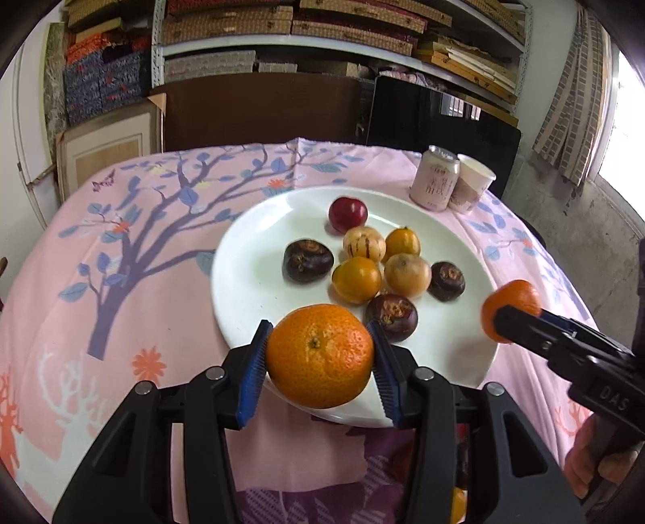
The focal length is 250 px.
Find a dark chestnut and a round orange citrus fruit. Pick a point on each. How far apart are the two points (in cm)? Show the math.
Dark chestnut: at (307, 260), depth ≈ 20.2 cm
Round orange citrus fruit: at (319, 350), depth ≈ 8.7 cm
Gap across the image ≈ 3.6 cm
Depth gap = 20.2 - 8.7 = 11.5 cm
Total distance = √(gap across the image² + depth gap²) = √(3.6² + 11.5²) = 12.1 cm
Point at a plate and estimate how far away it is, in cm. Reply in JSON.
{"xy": [249, 288], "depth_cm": 19.5}
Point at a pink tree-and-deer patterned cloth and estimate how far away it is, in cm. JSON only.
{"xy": [108, 304], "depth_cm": 16.9}
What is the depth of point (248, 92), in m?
0.787
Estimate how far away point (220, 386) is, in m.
0.070
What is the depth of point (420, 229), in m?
0.274
